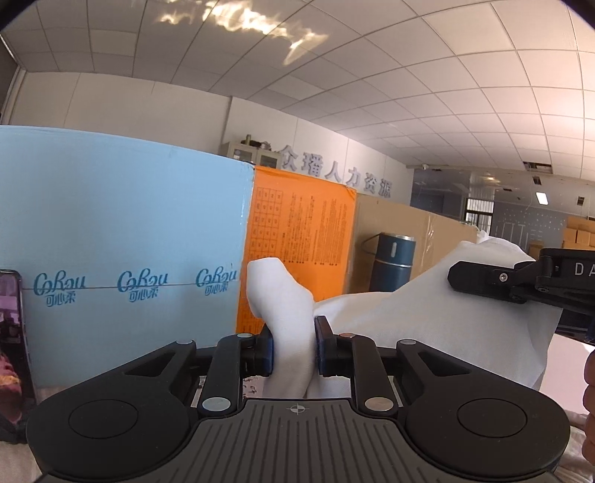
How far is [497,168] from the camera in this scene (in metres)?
4.308

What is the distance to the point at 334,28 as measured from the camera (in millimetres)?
1801

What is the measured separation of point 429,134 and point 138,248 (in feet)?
15.418

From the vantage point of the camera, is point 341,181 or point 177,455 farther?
point 341,181

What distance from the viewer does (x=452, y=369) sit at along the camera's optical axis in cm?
7.5

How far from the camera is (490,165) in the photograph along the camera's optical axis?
168.56 inches

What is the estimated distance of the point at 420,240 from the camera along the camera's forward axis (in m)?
0.545

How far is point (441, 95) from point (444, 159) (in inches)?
100.80

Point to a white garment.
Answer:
(409, 327)

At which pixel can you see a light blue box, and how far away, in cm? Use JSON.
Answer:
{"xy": [123, 260], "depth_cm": 22.7}

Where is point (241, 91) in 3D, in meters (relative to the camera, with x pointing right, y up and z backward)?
(-0.816, 2.348, -3.407)

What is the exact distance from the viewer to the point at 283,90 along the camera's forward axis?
325.9cm

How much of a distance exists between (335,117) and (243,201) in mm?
4380

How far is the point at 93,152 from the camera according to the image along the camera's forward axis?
18.6 cm

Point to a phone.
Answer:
(11, 334)

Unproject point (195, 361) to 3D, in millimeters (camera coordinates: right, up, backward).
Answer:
(-36, -37, -87)

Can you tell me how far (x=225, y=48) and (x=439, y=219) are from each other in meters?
2.912

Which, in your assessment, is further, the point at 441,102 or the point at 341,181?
the point at 341,181

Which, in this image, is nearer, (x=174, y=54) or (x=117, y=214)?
(x=117, y=214)

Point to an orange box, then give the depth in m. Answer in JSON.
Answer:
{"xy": [298, 238], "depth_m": 0.424}

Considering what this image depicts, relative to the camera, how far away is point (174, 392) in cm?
6.5
